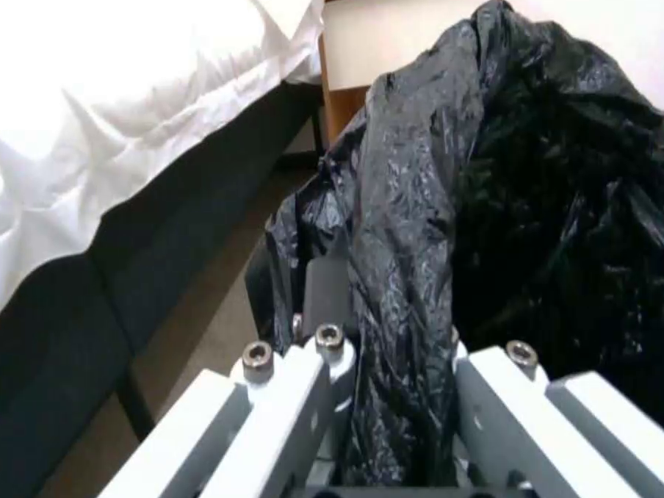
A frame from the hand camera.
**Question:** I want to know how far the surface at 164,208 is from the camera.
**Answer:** 47.5 centimetres

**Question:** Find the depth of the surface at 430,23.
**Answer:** 77.4 centimetres

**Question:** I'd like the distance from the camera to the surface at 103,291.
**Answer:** 38.9 centimetres

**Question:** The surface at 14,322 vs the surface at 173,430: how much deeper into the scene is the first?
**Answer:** 22.9 centimetres

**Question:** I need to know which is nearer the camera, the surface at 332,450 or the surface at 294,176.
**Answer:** the surface at 332,450

